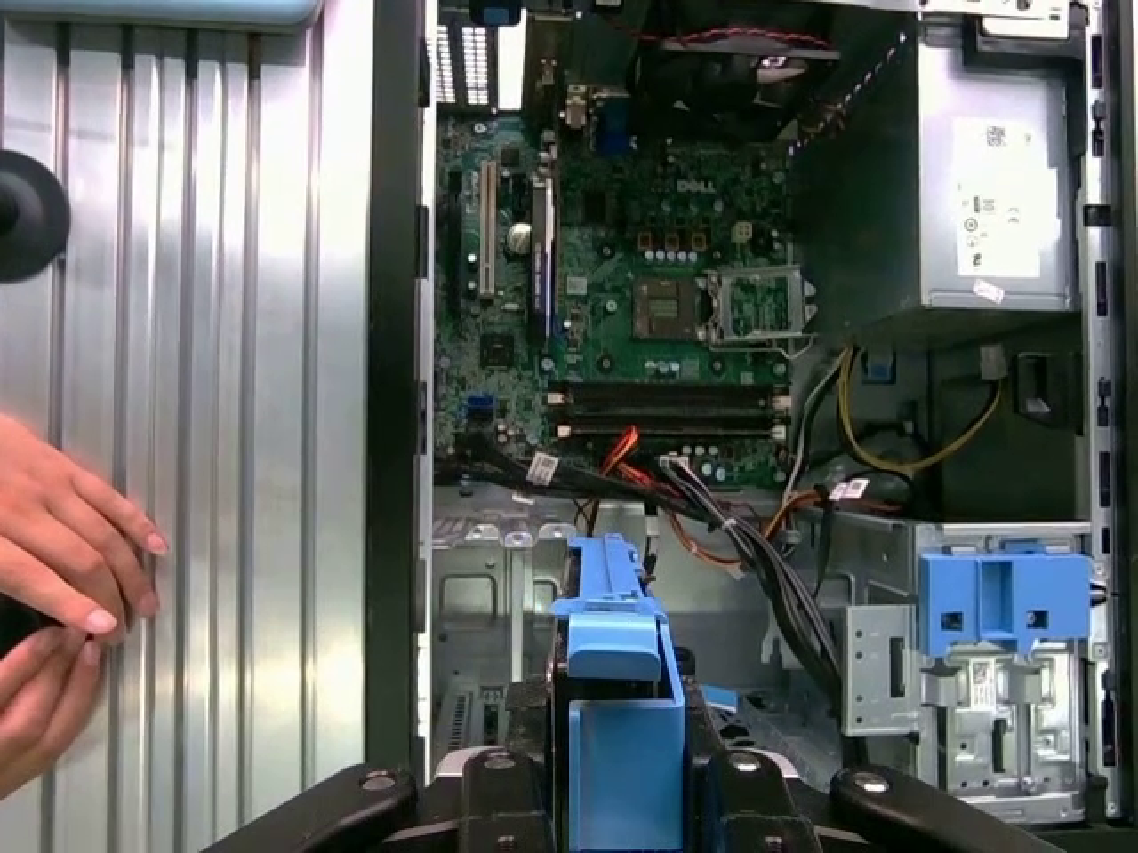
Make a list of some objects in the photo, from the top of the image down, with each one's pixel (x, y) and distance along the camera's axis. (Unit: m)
1. black computer fan: [701, 68]; 0.357 m
2. green motherboard: [584, 297]; 0.465 m
3. blue drive bracket: [1019, 596]; 0.326 m
4. blue drive bracket: [625, 757]; 0.127 m

